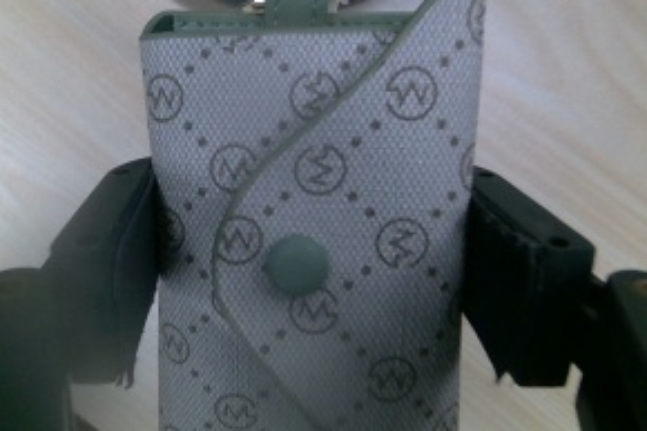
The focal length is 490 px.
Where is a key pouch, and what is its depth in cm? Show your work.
Location: (311, 103)
Edges: (163, 199), (467, 199)
Size in pixels = 467 - 163 = 304 px
Physical size ~ 4.8 cm
Distance = focal length * physical size / size in pixels = 490 * 4.8 / 304 = 7.7 cm
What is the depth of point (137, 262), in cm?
7.6
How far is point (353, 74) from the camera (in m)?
0.072
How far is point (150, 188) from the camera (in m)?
0.083
